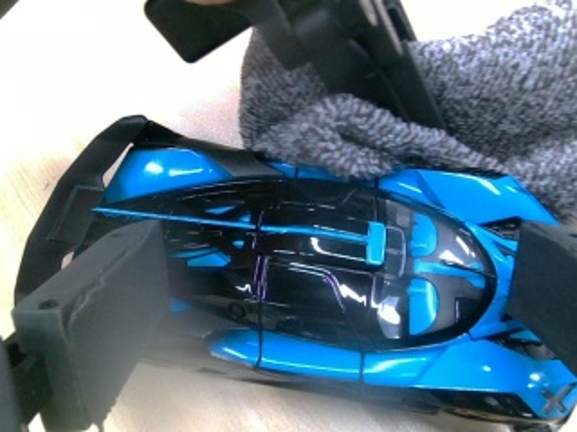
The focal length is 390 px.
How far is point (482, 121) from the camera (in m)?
0.116
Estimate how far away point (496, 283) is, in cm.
9.9
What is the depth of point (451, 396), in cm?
8.8
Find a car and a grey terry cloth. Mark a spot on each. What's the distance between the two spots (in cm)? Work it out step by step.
Car: at (341, 274), depth ≈ 9.4 cm
Grey terry cloth: at (559, 87), depth ≈ 10.8 cm
Offset across the image ≈ 7.9 cm
Depth offset = 10.8 - 9.4 = 1.4 cm
Straight-line distance = sqrt(offset across the image^2 + depth offset^2) = sqrt(7.9^2 + 1.4^2) = 8.0 cm
